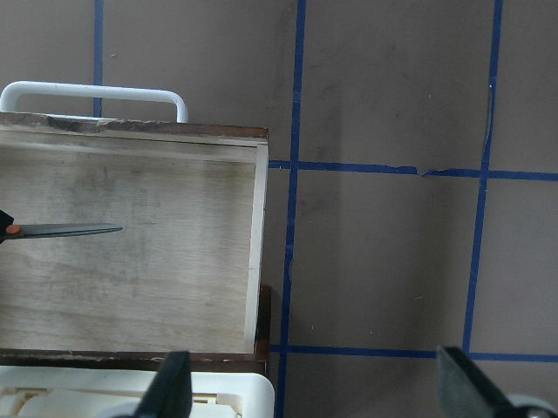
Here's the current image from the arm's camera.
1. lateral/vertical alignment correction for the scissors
Left: 0.225 meters, up: 0.025 meters.
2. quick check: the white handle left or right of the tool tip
Left.
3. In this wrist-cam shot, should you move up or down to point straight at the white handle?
Up.
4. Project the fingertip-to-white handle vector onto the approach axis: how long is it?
0.209 meters.
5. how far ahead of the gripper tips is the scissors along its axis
0.157 meters.
